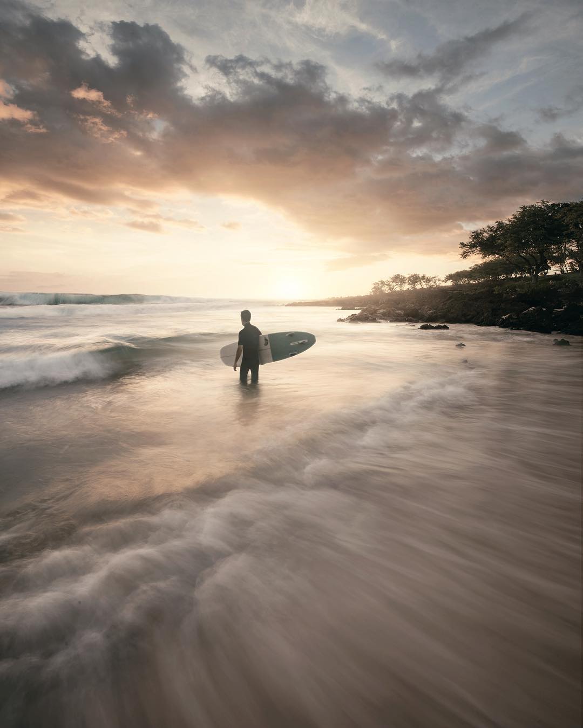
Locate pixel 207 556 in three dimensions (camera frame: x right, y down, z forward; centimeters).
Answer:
(-73, 167, 265)

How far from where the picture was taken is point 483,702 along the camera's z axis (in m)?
1.64

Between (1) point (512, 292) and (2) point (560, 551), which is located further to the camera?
(1) point (512, 292)

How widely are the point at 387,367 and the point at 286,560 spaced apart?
33.7 ft

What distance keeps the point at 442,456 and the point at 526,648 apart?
277 centimetres

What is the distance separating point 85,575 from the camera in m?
2.44

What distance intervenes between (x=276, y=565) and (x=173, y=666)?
924mm

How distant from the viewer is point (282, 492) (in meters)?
3.68

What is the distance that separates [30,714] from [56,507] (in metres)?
2.28

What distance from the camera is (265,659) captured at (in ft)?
6.13

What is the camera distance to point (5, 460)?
4598 millimetres

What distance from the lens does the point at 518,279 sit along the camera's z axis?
51781 mm

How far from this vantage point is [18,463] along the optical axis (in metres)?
4.51

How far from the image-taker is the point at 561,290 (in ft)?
97.5

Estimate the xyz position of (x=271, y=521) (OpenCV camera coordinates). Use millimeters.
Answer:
(-202, 1613, 3139)

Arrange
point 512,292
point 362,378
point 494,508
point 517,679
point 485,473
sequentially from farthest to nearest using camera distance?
1. point 512,292
2. point 362,378
3. point 485,473
4. point 494,508
5. point 517,679

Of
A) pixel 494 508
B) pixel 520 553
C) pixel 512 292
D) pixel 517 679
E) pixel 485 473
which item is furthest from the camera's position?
pixel 512 292

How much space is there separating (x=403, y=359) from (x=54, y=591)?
13.3 metres

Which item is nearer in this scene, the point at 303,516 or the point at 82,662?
the point at 82,662

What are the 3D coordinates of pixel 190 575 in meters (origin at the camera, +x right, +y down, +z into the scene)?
(-0.81, 1.69, 2.44)

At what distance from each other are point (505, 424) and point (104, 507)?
21.7ft

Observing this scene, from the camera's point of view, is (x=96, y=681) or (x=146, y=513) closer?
(x=96, y=681)

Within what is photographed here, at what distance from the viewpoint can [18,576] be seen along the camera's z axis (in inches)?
95.5
